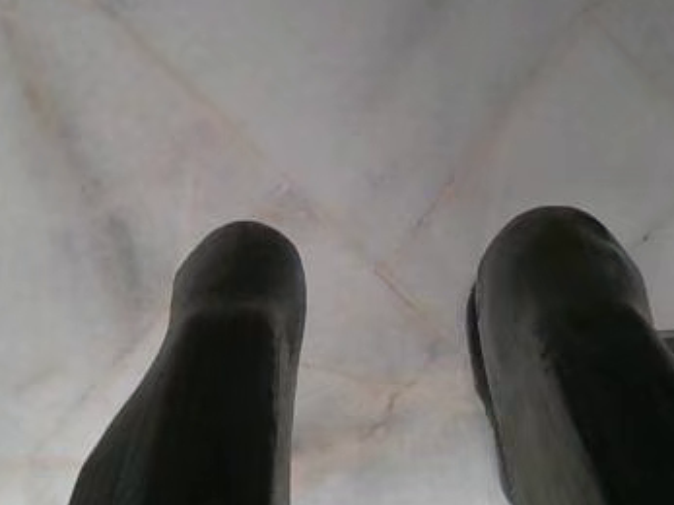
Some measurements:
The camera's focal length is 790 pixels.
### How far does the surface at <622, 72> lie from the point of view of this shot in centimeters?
60.4 cm

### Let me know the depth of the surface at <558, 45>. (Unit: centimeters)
60.8 cm

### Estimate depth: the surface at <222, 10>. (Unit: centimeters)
64.4 cm

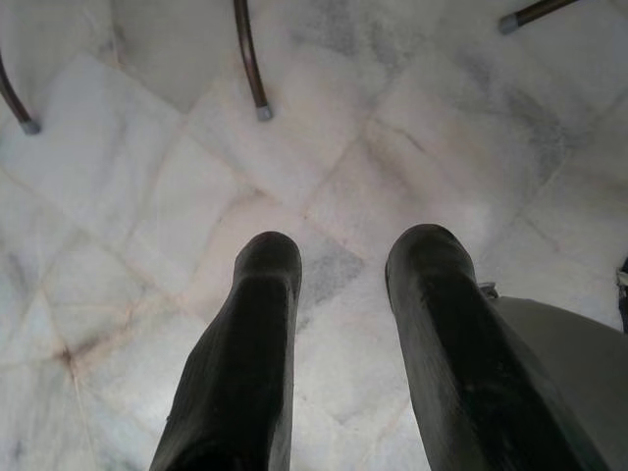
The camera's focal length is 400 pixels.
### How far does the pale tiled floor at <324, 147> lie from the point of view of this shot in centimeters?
64.7 cm

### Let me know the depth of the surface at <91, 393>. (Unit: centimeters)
71.9 cm

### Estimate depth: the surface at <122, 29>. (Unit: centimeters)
71.3 cm

